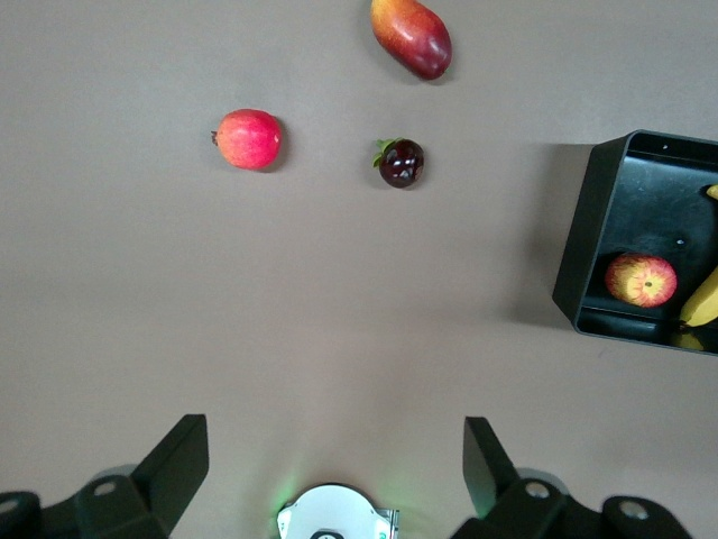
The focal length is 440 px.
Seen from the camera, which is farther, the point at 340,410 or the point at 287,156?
the point at 340,410

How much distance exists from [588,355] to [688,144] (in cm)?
31.2

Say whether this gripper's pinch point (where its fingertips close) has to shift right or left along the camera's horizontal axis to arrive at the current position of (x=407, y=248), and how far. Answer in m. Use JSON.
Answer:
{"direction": "right", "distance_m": 0.075}

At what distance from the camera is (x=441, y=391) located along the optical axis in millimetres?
672

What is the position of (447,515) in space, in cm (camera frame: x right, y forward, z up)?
(14.2, 72.8, -40.7)

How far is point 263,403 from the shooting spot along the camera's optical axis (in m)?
0.694

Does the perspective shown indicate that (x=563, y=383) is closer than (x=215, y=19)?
No

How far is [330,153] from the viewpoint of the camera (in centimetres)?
59.5

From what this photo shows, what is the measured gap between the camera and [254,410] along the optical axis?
69.8 centimetres

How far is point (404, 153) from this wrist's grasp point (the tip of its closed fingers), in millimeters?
440

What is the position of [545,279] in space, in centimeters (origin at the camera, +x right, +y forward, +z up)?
(26.2, 62.0, -0.7)

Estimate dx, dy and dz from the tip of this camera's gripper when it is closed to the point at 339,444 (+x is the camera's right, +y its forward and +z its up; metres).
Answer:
(-0.027, 0.540, -0.213)

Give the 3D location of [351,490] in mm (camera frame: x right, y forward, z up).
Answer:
(-18, 719, -358)

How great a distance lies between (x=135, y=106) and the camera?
0.594 meters

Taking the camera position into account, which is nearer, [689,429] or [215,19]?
[215,19]

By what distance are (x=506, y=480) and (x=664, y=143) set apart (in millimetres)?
540

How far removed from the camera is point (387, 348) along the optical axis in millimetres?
659

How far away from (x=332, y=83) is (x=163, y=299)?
1.319 feet

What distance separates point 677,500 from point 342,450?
1.791ft

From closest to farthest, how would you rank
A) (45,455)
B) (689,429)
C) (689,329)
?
1. (689,329)
2. (689,429)
3. (45,455)

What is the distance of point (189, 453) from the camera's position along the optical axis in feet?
0.442

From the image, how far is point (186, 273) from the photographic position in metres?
0.649

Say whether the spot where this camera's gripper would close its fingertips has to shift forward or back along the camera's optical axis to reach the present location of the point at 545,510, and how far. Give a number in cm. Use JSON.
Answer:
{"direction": "back", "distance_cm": 6.7}

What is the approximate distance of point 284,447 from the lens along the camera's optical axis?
712 millimetres

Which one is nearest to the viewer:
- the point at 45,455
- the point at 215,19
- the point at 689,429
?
the point at 215,19

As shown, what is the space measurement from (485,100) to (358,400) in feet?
1.548

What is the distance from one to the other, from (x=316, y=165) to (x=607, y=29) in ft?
1.332
